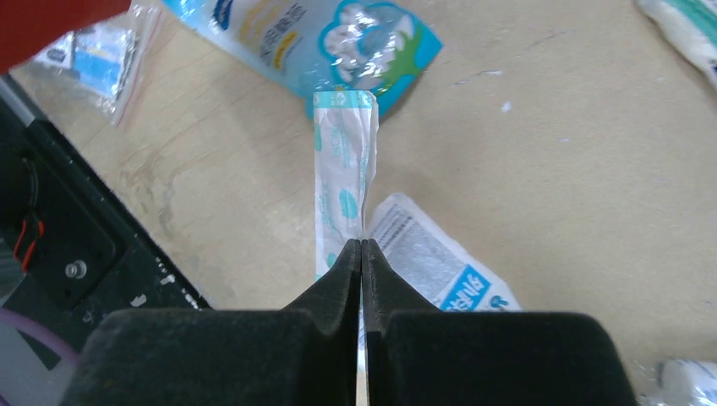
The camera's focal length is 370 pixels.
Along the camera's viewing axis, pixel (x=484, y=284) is two hundred one millimetres out.
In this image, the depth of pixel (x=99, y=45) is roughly two hundred sixty-four millimetres.
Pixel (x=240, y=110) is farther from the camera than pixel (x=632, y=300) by forty-seven millimetres.
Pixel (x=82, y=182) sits two hundred seventy-five millimetres from the camera.
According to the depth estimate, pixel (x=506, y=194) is two hundred seventeen millimetres from the camera.
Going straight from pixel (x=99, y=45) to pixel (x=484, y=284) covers three hundred eleven millimetres.
